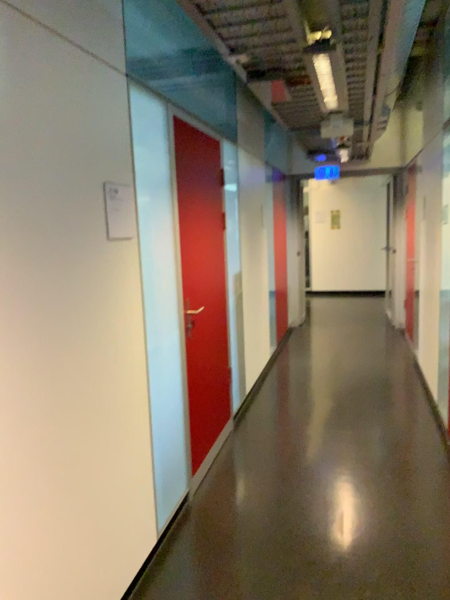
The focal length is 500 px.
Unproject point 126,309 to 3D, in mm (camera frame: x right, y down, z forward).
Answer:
(-400, 66, 2066)

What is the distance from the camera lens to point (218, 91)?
12.4 ft

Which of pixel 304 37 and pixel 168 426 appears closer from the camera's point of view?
pixel 304 37

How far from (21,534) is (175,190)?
1770 mm

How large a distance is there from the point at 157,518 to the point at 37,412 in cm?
118

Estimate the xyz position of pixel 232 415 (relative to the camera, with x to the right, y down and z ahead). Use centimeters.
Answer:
(6, 93, 384)

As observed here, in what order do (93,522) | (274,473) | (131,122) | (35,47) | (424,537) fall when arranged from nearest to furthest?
1. (35,47)
2. (93,522)
3. (131,122)
4. (424,537)
5. (274,473)

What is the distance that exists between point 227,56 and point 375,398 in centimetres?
304

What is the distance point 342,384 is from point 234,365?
4.37 feet

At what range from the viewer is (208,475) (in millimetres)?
3078

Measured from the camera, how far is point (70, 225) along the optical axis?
1651 millimetres

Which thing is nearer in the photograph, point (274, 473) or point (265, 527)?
point (265, 527)

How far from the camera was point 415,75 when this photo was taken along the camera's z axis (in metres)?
4.54

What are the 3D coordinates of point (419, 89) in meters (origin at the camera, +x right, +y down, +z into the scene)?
(1.76, -1.84, 4.52)

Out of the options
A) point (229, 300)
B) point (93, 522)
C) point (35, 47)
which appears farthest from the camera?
point (229, 300)

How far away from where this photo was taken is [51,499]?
155cm

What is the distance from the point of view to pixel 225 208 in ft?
11.9

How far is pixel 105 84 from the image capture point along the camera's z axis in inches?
74.8

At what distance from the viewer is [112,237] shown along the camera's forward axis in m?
1.95

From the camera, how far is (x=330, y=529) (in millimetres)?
2484

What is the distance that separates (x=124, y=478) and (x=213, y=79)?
301cm

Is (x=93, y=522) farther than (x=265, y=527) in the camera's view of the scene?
No

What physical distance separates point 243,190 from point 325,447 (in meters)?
2.10
